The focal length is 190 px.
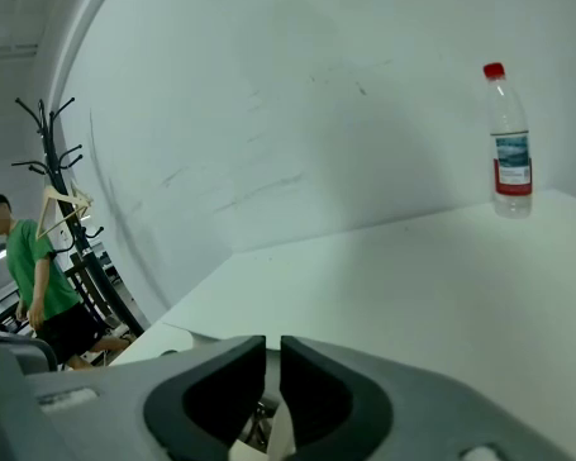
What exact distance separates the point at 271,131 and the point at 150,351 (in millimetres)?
486

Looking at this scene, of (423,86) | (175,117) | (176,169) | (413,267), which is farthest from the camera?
(176,169)

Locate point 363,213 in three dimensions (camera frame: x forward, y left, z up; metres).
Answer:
(0.392, -0.160, 0.036)

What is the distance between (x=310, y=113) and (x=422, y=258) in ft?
1.084

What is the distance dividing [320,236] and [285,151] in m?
0.207

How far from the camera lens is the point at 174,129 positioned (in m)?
0.476

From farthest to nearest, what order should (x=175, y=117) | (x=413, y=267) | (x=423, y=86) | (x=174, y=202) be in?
1. (x=174, y=202)
2. (x=175, y=117)
3. (x=423, y=86)
4. (x=413, y=267)

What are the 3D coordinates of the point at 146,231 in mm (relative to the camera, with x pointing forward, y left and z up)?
(707, 614, 2)

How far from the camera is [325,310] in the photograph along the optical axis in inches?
9.05

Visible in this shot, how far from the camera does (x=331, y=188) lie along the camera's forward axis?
0.398 metres

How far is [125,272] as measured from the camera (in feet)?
3.223

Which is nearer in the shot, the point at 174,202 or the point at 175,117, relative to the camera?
the point at 175,117

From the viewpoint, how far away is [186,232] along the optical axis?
1.985 feet

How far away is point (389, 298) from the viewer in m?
0.209

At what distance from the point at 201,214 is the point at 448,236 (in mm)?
599

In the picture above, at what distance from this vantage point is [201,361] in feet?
0.223

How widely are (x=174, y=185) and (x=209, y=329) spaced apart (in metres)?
0.486

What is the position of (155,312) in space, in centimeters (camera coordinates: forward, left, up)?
(100.5, 85.1, -52.5)

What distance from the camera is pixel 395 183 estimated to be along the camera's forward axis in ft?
1.147

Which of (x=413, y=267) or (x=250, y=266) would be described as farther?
(x=250, y=266)

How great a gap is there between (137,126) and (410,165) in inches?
32.68

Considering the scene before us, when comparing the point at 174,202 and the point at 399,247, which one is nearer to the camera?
the point at 399,247

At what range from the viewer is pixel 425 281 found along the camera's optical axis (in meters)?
0.206
